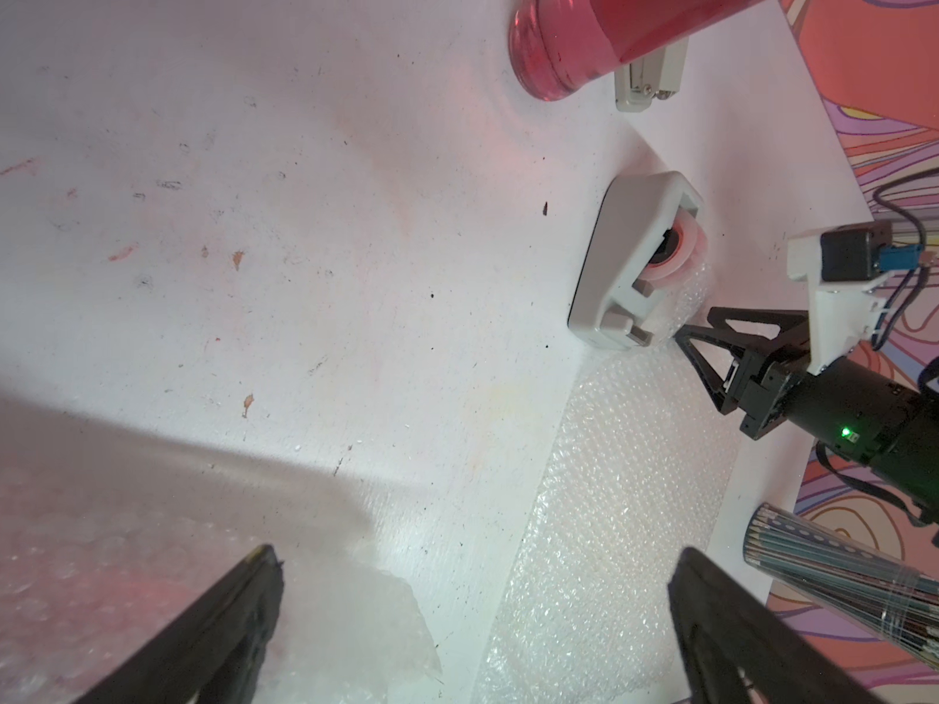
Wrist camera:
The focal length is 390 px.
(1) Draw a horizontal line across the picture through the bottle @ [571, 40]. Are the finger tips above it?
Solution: no
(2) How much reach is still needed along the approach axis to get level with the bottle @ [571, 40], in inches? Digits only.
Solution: 7.4
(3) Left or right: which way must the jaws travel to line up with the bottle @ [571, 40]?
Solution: right
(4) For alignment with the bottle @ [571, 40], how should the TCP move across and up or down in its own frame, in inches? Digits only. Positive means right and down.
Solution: (2.1, -5.1)
